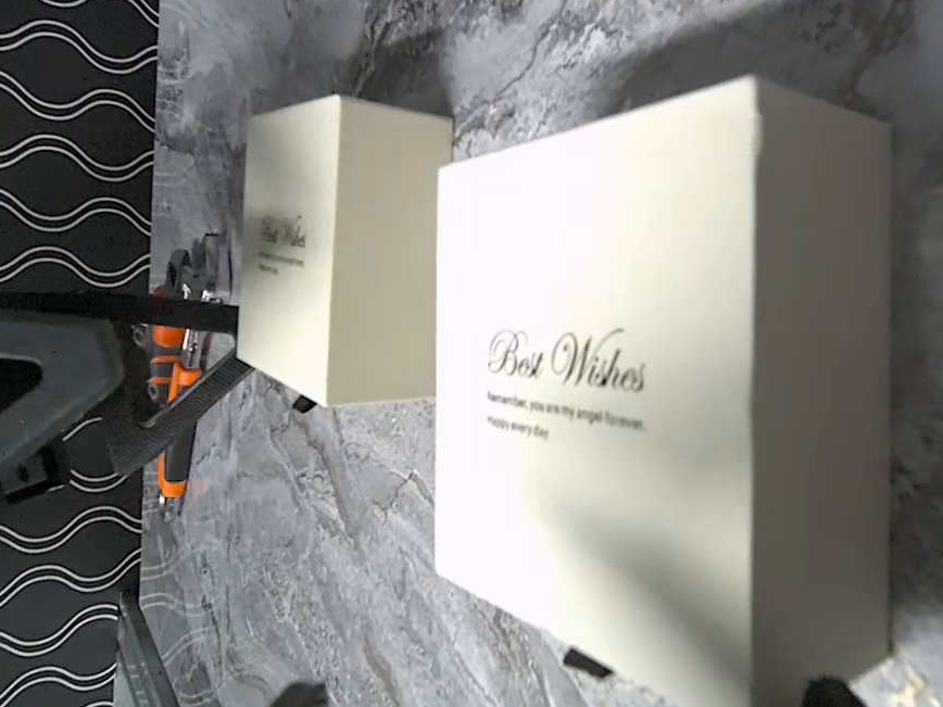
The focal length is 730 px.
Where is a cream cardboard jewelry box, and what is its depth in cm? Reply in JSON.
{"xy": [662, 303], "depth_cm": 10.3}
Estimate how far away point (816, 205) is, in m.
0.101
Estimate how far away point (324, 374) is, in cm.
20.3
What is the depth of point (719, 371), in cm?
9.6
